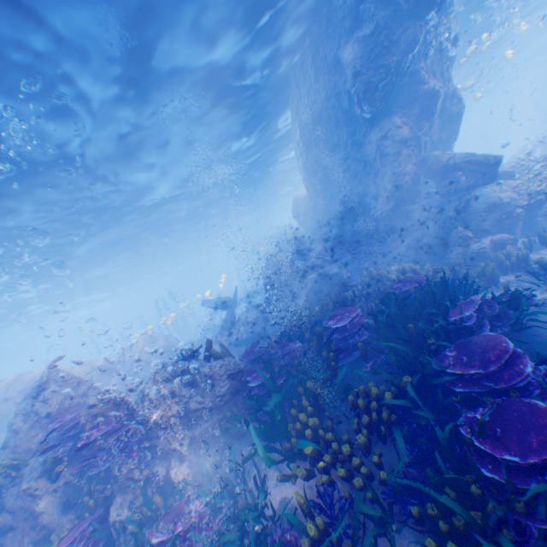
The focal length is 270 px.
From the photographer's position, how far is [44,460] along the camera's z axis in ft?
21.8

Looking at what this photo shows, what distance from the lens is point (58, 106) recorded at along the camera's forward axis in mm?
9570

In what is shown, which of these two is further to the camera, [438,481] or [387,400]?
[387,400]

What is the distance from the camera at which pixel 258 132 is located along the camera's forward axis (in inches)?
731

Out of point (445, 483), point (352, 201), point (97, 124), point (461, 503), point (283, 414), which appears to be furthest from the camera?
point (352, 201)

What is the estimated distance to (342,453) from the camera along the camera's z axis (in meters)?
4.47

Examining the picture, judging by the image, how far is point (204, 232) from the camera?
38.1 m

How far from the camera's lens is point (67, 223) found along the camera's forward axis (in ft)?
57.1

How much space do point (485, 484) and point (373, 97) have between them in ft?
41.2

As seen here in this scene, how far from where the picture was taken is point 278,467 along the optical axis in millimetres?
5234

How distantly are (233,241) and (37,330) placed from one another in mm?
35228

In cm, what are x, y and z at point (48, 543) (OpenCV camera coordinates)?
(-524, 628, 637)

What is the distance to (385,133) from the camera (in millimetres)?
12516

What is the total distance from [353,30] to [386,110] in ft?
11.2

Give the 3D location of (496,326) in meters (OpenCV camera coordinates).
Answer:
(4.38, 1.03, 5.38)

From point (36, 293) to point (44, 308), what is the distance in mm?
9103

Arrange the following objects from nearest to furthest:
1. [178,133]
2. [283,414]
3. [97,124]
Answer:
[283,414], [97,124], [178,133]

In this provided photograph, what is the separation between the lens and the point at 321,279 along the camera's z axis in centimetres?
1441

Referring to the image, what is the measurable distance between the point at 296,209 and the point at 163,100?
12138 millimetres

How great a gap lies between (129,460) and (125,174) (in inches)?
574

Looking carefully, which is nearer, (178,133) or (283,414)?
(283,414)

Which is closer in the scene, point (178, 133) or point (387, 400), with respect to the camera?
point (387, 400)

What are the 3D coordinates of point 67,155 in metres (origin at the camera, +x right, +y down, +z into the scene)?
(-8.97, -5.16, 11.93)
